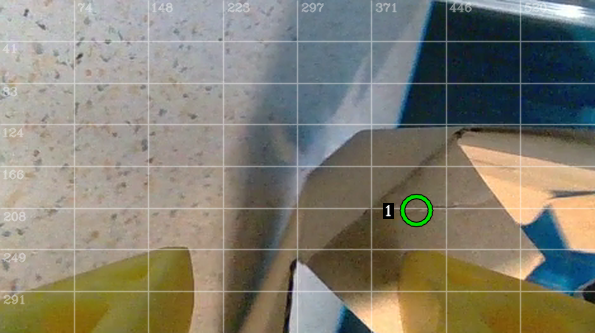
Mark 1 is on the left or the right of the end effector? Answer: right
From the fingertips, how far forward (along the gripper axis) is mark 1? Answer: approx. 3 cm
